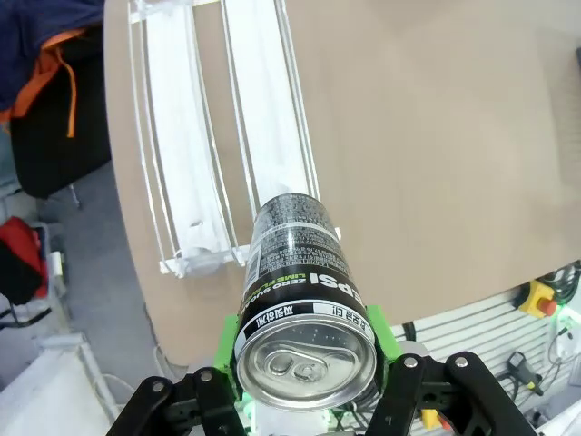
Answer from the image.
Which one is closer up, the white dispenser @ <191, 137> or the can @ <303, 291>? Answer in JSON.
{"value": "can"}
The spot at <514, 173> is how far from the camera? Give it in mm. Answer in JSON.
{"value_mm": 459}
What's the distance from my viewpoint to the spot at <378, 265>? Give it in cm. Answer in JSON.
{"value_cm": 46.0}
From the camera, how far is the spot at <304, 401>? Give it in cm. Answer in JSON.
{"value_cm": 12.0}
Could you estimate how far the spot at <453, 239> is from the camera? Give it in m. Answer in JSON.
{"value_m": 0.466}
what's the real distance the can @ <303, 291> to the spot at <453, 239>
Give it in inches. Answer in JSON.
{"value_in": 16.5}
